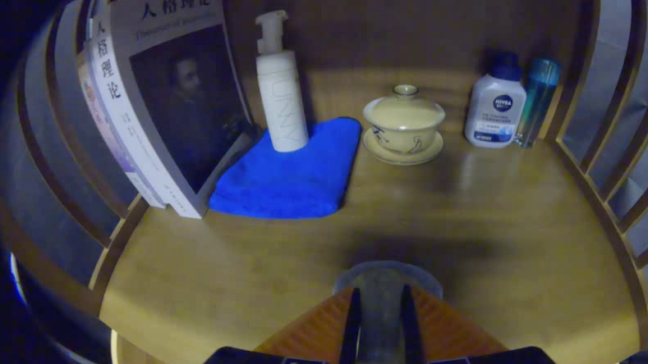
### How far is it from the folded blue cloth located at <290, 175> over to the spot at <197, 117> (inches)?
4.8 in.

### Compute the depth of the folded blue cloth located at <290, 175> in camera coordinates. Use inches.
9.9 in.

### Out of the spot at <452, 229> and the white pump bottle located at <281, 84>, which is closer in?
The spot at <452, 229>.

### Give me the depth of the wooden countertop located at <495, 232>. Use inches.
7.0 in.

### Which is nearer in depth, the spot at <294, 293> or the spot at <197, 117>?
The spot at <294, 293>.

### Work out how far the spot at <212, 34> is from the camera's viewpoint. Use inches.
8.8 in.

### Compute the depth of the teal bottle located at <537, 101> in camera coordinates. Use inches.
8.2 in.

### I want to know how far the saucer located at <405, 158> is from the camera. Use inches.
10.0 in.

